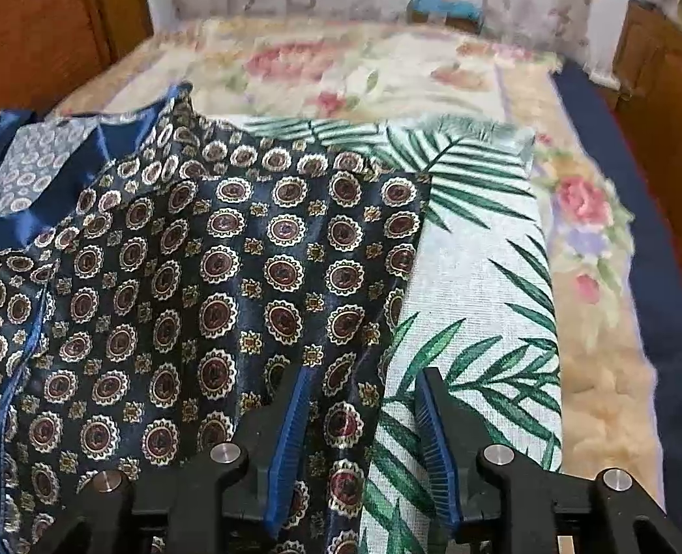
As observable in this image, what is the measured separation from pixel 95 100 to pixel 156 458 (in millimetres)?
1011

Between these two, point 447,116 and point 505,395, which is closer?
point 505,395

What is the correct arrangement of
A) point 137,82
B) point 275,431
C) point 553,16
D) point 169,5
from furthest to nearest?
1. point 169,5
2. point 553,16
3. point 137,82
4. point 275,431

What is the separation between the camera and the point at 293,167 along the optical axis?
18.9 centimetres

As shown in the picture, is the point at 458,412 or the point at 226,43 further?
the point at 226,43

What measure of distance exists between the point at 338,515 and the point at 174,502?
6.0 cm

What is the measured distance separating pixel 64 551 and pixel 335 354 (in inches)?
4.19

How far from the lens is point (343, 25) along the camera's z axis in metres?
1.129

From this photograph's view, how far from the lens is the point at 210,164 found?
0.197m

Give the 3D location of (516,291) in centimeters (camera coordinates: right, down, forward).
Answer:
(7.2, 0.6, 15.6)

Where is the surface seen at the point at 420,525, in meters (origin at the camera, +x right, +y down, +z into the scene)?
(0.024, 0.076, 0.106)

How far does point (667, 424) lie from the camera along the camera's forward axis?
1.166ft

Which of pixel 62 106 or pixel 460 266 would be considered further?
pixel 62 106

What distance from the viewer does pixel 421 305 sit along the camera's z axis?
0.154 metres

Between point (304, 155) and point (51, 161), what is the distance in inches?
7.55

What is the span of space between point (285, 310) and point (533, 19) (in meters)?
1.949

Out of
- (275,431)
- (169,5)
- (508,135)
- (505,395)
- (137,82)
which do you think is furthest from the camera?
(169,5)

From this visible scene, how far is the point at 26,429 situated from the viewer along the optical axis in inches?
4.52

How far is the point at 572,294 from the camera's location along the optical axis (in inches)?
18.93

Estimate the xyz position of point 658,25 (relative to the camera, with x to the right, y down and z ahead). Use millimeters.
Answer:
(1258, -1021, 1009)

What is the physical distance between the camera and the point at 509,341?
5.61 inches

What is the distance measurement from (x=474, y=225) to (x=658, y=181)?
5.053ft

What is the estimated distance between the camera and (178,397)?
13.1 centimetres
